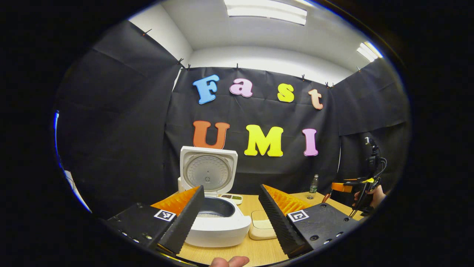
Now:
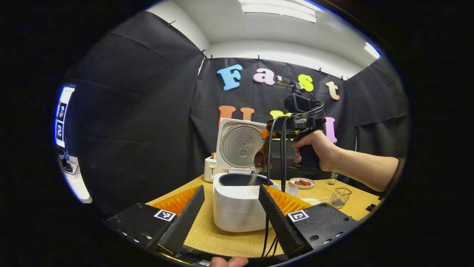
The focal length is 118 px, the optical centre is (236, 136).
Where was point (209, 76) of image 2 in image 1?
[185, 88]
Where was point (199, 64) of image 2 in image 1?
[175, 75]
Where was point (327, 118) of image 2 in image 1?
[308, 130]
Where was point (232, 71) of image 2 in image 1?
[208, 82]
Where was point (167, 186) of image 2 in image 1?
[148, 201]
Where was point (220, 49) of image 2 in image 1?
[201, 57]
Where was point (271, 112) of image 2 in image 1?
[248, 127]
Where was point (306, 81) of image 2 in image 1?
[287, 90]
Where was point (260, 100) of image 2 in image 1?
[236, 114]
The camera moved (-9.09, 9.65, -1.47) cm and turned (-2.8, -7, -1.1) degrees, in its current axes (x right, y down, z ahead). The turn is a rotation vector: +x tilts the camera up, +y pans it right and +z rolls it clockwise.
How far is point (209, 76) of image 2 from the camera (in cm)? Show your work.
Match in image 1: (185, 88)
Lens distortion: too large to triangulate
Estimated depth ≈ 100.9 cm
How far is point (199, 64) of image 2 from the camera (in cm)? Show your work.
Match in image 1: (175, 75)
Lens distortion: too large to triangulate
Estimated depth ≈ 93.8 cm
